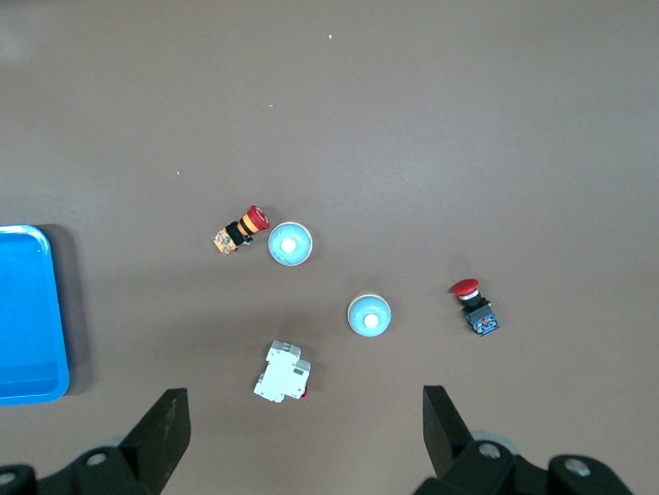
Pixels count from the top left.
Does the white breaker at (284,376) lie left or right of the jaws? left
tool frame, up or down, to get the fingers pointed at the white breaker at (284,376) down
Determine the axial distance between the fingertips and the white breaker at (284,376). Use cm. approximately 39.2cm
